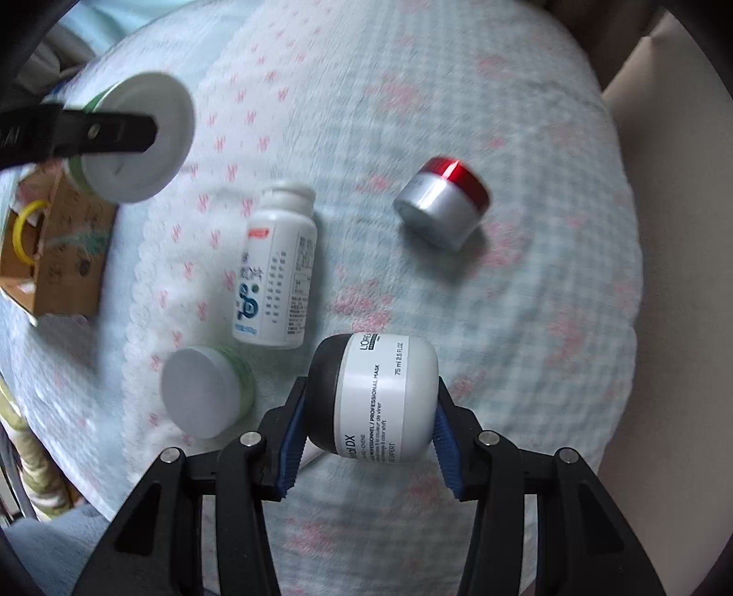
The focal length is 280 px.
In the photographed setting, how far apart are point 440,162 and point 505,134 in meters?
0.10

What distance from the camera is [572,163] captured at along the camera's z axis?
6.96 inches

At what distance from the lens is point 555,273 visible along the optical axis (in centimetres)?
17.8

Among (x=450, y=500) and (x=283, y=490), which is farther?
(x=450, y=500)

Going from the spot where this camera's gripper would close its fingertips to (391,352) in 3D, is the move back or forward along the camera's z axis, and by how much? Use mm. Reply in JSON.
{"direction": "back", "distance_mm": 26}

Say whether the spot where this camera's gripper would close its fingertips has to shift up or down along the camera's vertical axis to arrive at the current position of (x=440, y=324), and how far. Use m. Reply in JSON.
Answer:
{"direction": "up", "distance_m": 0.029}

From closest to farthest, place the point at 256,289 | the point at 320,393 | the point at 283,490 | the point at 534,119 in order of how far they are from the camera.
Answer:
the point at 283,490
the point at 320,393
the point at 256,289
the point at 534,119

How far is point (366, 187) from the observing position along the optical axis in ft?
0.62

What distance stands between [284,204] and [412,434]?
143 millimetres

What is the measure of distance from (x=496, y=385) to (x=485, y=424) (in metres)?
0.03

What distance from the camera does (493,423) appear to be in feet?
0.59

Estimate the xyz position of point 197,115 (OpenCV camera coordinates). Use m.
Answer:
(-0.174, -0.204, 0.194)

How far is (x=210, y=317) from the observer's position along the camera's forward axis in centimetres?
20.0

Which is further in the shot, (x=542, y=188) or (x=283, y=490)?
(x=542, y=188)

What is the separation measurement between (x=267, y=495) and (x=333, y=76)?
0.29m

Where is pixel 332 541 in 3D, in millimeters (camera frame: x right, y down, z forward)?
(-30, 196, 183)

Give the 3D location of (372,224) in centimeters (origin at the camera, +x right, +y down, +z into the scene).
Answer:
(0.4, -6.2, 18.9)

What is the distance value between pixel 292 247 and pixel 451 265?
10.5 centimetres

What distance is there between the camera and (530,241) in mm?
179

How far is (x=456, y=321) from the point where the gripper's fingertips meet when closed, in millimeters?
87

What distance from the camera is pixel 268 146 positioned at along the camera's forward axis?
0.630 ft

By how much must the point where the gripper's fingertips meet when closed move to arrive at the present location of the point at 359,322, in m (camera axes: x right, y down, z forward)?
(-0.006, -0.031, 0.062)

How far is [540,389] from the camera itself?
0.588 feet

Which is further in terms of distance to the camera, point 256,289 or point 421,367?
point 256,289

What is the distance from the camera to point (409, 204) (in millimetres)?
151

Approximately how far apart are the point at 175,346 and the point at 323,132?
0.22 meters

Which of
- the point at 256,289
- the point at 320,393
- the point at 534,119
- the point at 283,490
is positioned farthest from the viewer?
the point at 534,119
